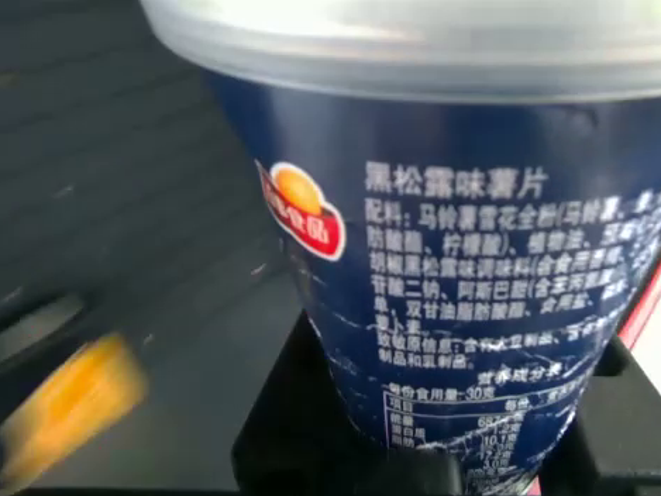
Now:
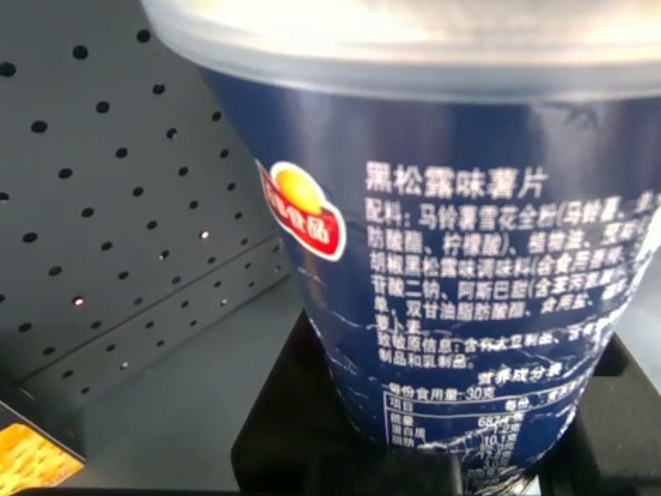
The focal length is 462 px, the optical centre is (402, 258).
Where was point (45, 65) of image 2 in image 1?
[33, 114]
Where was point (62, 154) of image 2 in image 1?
[47, 183]
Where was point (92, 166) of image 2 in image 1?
[71, 192]
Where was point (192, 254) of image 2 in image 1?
[160, 267]
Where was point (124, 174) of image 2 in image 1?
[97, 198]
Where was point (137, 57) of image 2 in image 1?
[102, 104]
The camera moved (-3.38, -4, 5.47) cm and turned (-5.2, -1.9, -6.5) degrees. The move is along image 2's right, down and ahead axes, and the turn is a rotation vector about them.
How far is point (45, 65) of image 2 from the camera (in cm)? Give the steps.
Match in image 1: (33, 114)
Lens distortion: small
Corrected for the turn = (33, 114) rotated by (5.2, 1.9, 6.5) degrees = (66, 30)
Shift in y = 30 - 65 = -35 px
Pixels from centre = 30 - 258 = -228 px
Depth = (focal length * move down - pixels from centre * move ahead) / shift = (462 * (-4) - (-228) * 5.47) / (-35) = (-1848 - (-1247.16)) / (-35) = -600.84 / (-35) = 17.2 cm
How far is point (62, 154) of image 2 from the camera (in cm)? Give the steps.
Match in image 1: (47, 183)
Lens distortion: small
Corrected for the turn = (47, 183) rotated by (5.2, 1.9, 6.5) degrees = (76, 103)
Shift in y = 103 - 154 = -51 px
Pixels from centre = 103 - 258 = -155 px
Depth = (focal length * move down - pixels from centre * move ahead) / shift = (462 * (-4) - (-155) * 5.47) / (-51) = (-1848 - (-847.85)) / (-51) = -1000.15 / (-51) = 19.6 cm
